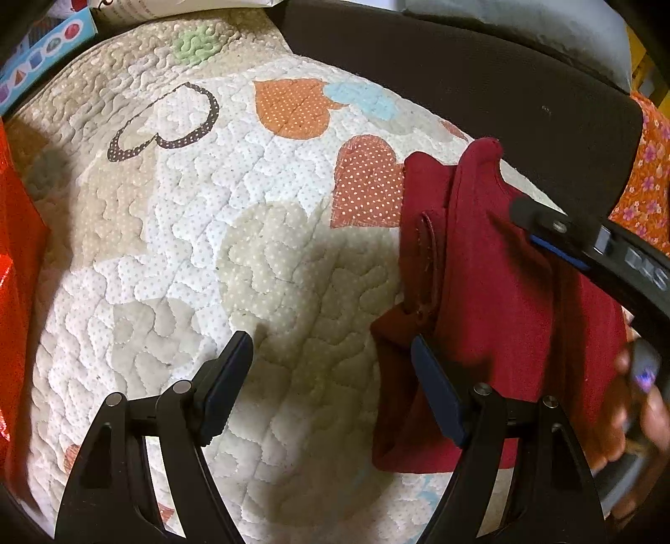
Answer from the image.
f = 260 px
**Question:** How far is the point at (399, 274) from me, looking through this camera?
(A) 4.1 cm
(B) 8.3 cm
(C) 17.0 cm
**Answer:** (C) 17.0 cm

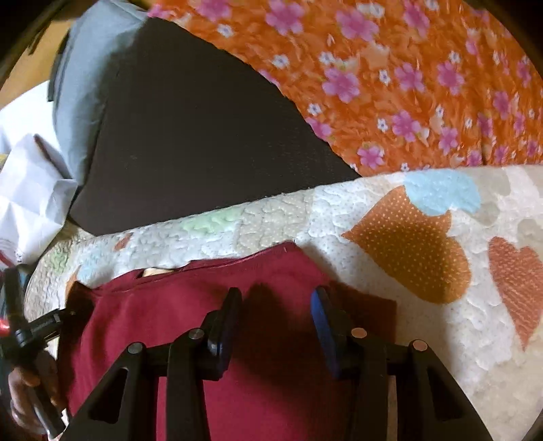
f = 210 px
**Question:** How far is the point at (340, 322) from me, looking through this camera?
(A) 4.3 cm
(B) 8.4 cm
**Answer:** (B) 8.4 cm

